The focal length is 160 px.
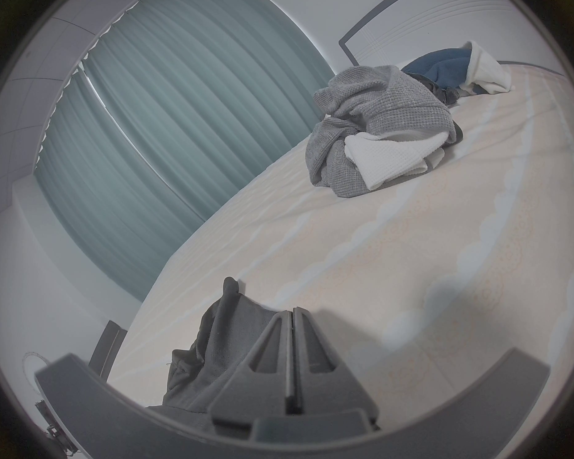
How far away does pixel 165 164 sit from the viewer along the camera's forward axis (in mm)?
1074

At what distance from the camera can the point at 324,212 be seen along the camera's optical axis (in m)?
0.182

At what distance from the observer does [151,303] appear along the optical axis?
513mm

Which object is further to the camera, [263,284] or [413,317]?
[263,284]

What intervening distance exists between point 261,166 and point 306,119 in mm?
553

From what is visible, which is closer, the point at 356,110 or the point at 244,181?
the point at 356,110

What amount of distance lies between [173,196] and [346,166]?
148.3 centimetres

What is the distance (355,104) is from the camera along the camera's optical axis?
153 mm

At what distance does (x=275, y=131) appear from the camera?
1.161 metres

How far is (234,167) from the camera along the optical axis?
1.223 metres

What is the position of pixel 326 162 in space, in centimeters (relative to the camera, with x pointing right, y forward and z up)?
(6.0, 22.4, 10.0)

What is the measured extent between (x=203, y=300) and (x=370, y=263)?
0.239m

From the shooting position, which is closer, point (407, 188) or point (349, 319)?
point (349, 319)

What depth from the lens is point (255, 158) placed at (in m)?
1.226

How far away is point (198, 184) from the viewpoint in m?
1.215

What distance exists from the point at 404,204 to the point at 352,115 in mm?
133

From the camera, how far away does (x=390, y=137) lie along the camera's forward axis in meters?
0.126

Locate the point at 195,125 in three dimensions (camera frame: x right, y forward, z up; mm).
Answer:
(-716, 1010, 808)

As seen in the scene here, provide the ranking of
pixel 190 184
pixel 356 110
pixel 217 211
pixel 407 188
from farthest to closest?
pixel 190 184
pixel 217 211
pixel 356 110
pixel 407 188

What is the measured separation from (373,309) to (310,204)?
6.51 inches

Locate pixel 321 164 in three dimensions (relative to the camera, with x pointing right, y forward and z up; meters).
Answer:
(0.053, 0.236, 0.101)

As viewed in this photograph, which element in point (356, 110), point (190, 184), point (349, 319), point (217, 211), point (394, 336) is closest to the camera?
point (394, 336)

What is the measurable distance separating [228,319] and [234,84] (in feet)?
4.849
